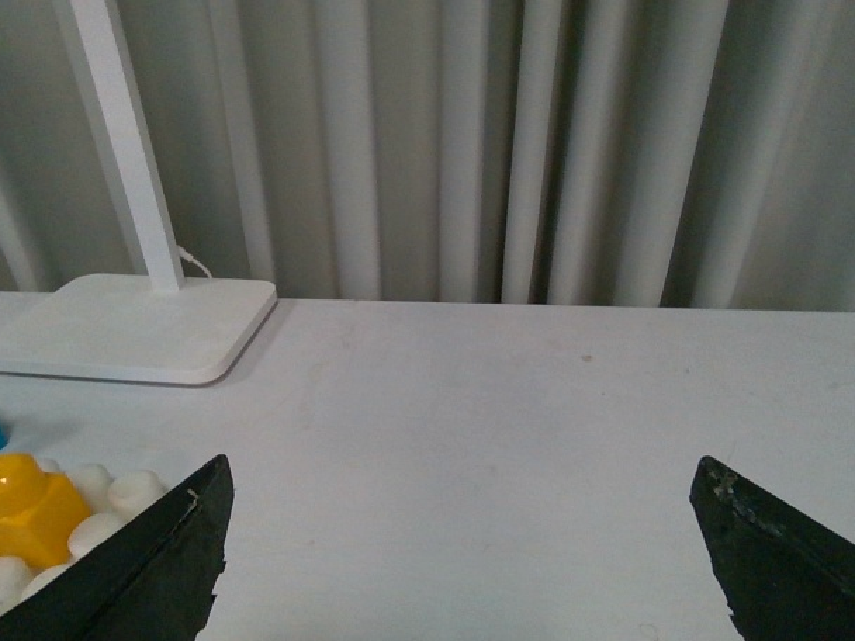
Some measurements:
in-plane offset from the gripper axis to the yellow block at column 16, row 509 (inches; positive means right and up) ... -7.1, -4.6
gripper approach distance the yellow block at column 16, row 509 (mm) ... 99
